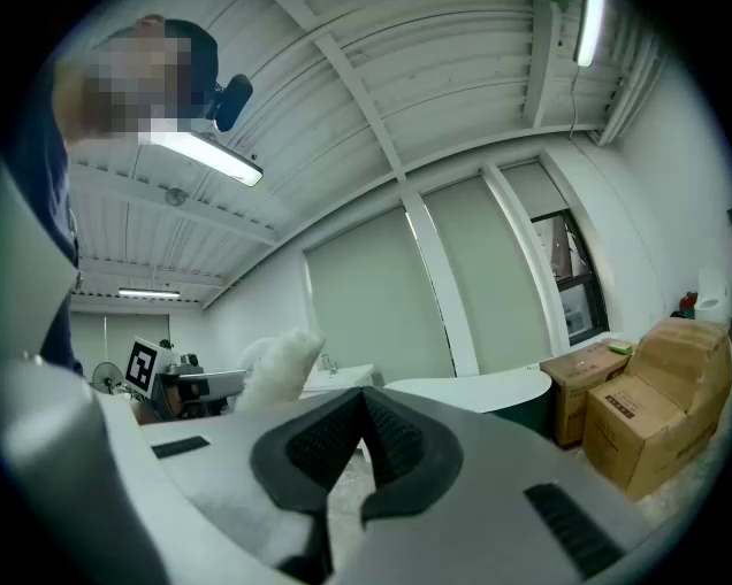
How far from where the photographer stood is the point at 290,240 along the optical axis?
94.09 inches

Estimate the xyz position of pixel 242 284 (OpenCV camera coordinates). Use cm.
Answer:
(-231.9, -16.8, 288.6)

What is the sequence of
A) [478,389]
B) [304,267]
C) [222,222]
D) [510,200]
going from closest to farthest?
[478,389]
[510,200]
[222,222]
[304,267]

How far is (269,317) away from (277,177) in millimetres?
1882

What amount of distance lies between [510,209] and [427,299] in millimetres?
1240

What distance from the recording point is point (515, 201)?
1252mm

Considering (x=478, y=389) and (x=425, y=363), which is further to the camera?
(x=425, y=363)

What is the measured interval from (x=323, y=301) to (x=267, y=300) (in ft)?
3.308

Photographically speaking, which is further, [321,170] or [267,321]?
[267,321]

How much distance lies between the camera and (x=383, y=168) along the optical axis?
1650 mm

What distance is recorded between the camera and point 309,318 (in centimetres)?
211.6

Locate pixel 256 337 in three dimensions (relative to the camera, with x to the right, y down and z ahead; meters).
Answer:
(-1.797, 0.721, 2.529)

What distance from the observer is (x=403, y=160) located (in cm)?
155.3

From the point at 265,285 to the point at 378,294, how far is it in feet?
6.037

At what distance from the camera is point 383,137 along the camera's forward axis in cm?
121.6

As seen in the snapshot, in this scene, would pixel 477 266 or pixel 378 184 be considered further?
pixel 378 184

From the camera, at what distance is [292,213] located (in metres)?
2.055

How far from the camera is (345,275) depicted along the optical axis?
2.112m

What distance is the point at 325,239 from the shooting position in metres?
2.282

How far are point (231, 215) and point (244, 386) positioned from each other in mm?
2339

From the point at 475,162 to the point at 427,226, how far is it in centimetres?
91.9

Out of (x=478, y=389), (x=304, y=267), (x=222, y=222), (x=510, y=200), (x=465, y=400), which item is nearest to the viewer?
(x=465, y=400)

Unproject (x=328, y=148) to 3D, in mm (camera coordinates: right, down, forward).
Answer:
(-350, -1358, 1371)
